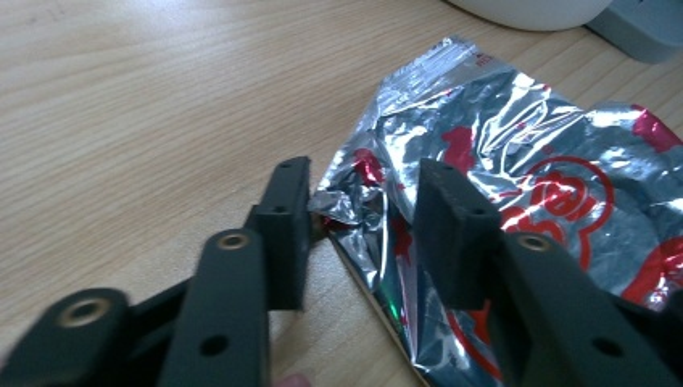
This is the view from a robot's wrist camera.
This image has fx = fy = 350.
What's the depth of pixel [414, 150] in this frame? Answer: Roughly 10.1 cm.
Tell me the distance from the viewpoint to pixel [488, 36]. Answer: Its depth is about 16.0 cm.
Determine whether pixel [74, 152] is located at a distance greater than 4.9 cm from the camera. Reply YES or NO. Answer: YES.
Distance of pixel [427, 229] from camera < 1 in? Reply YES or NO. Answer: NO.
